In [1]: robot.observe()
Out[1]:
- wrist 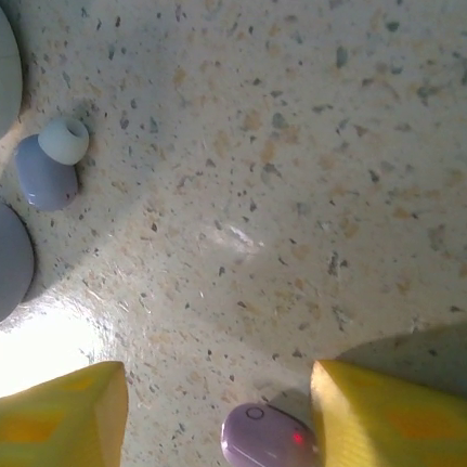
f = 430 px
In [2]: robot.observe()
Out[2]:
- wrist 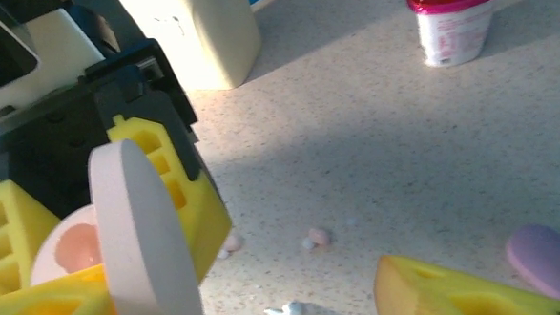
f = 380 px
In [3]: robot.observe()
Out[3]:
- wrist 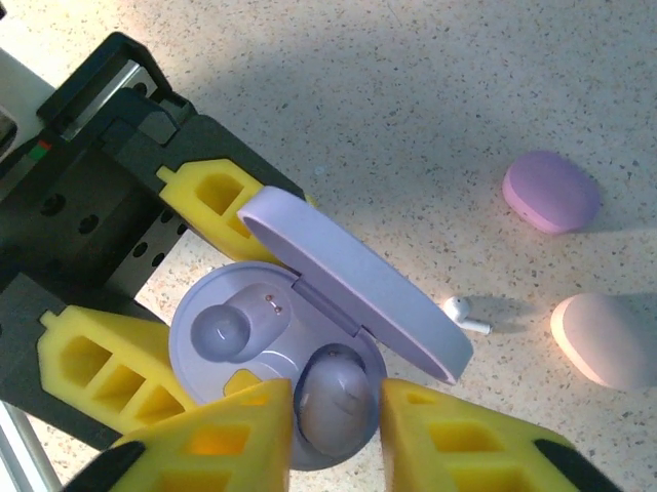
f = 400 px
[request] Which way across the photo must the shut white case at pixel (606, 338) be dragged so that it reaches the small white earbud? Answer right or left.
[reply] left
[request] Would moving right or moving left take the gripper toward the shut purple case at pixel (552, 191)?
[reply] right
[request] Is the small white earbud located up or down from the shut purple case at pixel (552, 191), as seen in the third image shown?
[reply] down
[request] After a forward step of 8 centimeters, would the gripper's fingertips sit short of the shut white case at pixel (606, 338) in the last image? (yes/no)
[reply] Yes.
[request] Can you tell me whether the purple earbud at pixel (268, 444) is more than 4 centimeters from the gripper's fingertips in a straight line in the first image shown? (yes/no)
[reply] No.
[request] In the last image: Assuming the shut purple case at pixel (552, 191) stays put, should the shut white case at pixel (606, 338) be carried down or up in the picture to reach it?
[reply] up
